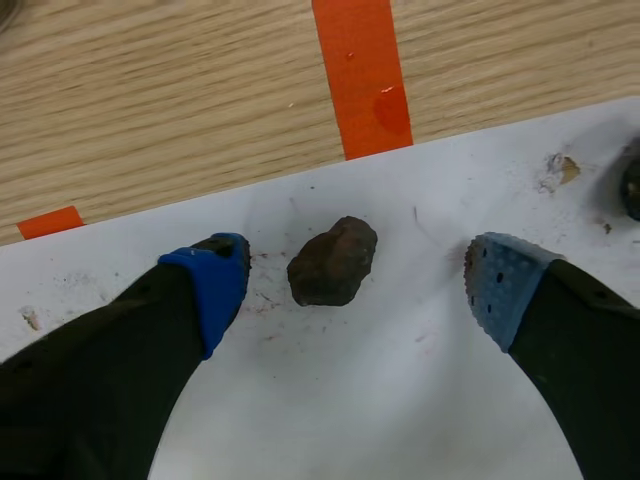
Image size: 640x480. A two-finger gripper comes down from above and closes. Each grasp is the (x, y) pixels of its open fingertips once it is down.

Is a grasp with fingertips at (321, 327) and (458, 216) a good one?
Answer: No

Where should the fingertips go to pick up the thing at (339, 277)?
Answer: [[287, 209], [376, 306]]

